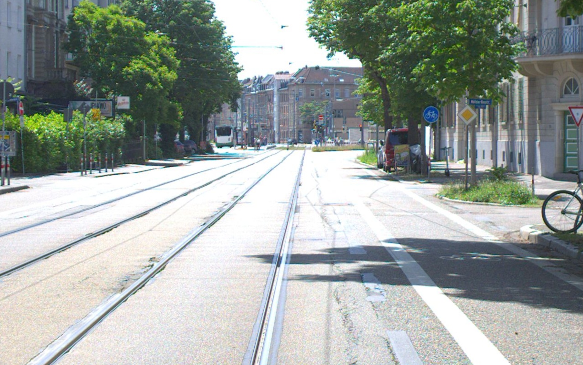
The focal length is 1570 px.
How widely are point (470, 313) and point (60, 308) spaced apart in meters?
3.44

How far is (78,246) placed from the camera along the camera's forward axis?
801 inches

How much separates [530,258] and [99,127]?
61685 mm

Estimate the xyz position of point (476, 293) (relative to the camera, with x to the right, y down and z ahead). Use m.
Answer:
(1.76, 1.04, 14.93)

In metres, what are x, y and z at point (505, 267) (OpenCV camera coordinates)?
(2.47, 0.97, 18.11)

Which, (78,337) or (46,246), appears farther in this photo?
(46,246)

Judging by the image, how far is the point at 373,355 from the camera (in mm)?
10618

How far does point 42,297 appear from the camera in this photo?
46.2 ft

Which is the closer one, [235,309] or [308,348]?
[308,348]

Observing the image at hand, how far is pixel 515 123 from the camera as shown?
229ft

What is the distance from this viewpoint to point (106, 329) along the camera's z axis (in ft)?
39.4

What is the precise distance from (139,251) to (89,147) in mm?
55923

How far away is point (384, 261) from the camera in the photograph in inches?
719

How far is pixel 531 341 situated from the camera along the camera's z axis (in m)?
11.4

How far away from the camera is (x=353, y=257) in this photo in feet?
62.3

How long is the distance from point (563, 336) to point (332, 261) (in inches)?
266

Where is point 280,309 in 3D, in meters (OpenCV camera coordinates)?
(-0.10, 1.10, 13.74)

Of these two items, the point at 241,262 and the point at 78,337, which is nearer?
the point at 78,337

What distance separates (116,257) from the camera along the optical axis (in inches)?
736

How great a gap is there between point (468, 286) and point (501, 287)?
13.0 inches

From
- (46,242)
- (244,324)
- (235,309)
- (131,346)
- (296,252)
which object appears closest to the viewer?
(131,346)

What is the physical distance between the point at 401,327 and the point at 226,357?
5.83 ft

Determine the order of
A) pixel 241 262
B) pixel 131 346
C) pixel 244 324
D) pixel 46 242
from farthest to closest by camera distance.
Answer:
pixel 46 242, pixel 241 262, pixel 244 324, pixel 131 346
